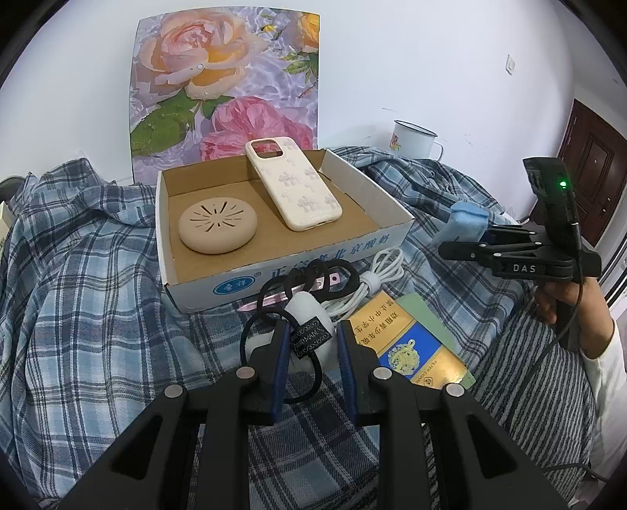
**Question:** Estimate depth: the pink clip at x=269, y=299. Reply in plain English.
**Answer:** 183mm.

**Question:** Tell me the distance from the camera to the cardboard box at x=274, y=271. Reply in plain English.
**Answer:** I'd say 176mm.

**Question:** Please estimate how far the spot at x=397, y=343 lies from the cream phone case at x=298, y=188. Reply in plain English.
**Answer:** Just about 198mm.

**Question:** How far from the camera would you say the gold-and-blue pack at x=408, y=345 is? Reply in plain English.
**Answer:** Approximately 139mm.

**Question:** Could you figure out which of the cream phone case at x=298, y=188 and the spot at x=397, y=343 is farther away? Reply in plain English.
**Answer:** The cream phone case at x=298, y=188, by depth.

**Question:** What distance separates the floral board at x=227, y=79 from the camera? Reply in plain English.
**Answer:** Maybe 257mm.

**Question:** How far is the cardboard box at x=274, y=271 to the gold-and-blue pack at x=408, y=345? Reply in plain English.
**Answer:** Around 107mm.

